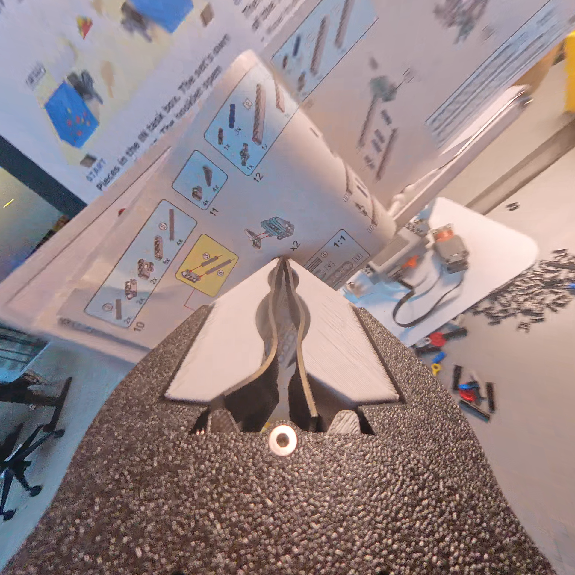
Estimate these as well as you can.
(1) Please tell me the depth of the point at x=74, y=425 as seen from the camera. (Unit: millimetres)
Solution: 2248 mm
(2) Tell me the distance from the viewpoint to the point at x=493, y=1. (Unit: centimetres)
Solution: 15.1 cm
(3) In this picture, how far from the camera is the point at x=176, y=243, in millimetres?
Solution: 129 mm
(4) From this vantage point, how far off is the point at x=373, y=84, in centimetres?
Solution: 15.6 cm
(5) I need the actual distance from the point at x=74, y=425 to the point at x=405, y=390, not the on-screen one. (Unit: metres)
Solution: 3.226 m
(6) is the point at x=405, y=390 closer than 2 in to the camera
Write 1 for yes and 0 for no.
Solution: 0
